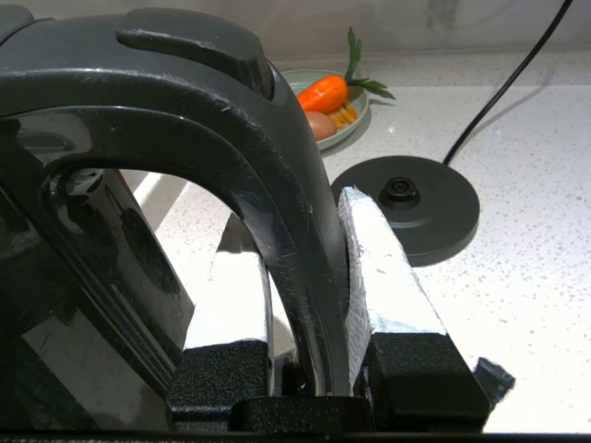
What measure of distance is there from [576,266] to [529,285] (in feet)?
0.15

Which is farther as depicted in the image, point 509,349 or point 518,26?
point 518,26

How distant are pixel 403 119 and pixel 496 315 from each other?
11.37 inches

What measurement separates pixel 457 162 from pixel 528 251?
5.30 inches

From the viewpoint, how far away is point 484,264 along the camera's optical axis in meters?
0.35

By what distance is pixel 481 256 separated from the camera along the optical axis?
359 mm

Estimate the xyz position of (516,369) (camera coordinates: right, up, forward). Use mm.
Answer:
(153, -103, 286)

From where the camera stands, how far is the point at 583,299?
319 millimetres

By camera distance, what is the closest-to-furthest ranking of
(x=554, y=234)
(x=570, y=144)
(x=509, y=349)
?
(x=509, y=349) → (x=554, y=234) → (x=570, y=144)

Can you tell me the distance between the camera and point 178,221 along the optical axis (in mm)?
435

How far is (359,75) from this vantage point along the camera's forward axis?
1.855 ft

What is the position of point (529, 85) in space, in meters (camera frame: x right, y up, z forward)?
(0.297, 0.173, 0.531)

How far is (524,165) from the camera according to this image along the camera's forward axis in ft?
1.43

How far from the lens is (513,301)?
0.32 m

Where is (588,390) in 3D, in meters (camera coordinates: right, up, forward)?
(0.191, -0.111, 0.272)

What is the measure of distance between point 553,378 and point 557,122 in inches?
12.78

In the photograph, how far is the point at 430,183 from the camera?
41.0 cm

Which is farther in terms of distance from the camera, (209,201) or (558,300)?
(209,201)

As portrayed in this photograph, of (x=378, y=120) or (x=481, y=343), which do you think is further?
(x=378, y=120)

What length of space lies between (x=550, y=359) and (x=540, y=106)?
1.129 feet

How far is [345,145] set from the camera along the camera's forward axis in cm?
49.7

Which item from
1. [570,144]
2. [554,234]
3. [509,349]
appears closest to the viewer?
[509,349]

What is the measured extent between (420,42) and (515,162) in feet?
0.69
